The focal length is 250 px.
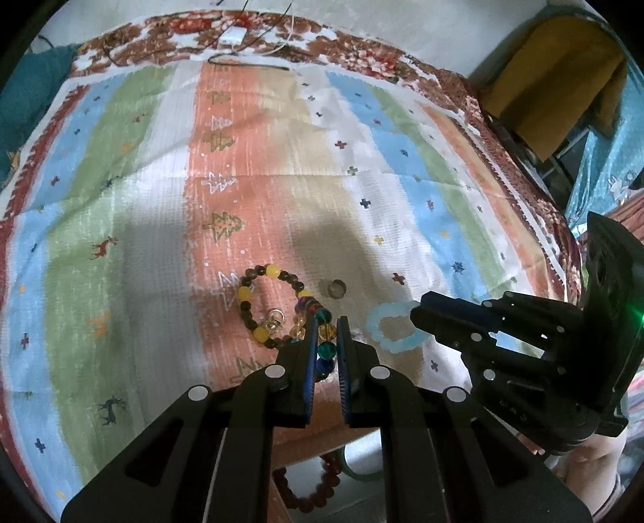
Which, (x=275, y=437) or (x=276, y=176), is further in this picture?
(x=276, y=176)

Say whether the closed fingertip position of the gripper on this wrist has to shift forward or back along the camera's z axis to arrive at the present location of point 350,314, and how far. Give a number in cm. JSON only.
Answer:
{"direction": "forward", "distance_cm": 12.3}

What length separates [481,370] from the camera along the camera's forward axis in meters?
0.10

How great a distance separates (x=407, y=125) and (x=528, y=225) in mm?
497

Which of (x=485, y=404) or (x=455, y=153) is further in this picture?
(x=455, y=153)

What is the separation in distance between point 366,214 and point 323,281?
12.3 centimetres

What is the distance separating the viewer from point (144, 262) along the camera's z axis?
0.19 m

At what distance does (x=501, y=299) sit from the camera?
0.15 m

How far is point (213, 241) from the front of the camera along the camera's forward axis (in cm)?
23.1

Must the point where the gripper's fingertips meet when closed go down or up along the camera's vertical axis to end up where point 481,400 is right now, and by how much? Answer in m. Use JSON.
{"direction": "down", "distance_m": 0.033}

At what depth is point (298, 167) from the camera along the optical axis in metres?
0.32

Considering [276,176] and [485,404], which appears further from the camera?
[276,176]

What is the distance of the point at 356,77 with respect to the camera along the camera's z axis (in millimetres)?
553

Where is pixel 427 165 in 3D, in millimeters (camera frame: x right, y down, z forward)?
(207, -205, 447)

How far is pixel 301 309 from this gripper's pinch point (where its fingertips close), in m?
0.11

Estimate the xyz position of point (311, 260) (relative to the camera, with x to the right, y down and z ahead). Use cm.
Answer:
(-1.6, -0.6, 26.5)

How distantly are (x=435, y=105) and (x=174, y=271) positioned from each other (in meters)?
0.98

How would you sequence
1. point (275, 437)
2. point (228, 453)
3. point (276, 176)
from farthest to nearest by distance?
point (276, 176) → point (275, 437) → point (228, 453)

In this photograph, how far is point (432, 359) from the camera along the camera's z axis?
9.97 inches

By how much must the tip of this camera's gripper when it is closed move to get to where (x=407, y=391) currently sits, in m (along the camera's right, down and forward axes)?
(0.026, 0.005, -0.063)

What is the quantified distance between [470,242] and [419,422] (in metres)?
0.43

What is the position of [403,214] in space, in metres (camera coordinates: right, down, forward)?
(0.114, -0.076, 0.347)

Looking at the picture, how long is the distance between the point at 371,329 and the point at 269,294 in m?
0.11

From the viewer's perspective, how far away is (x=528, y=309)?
13.3 cm

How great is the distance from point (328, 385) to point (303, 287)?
100mm

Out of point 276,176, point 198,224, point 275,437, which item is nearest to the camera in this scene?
point 275,437

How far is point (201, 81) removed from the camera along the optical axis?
329 millimetres
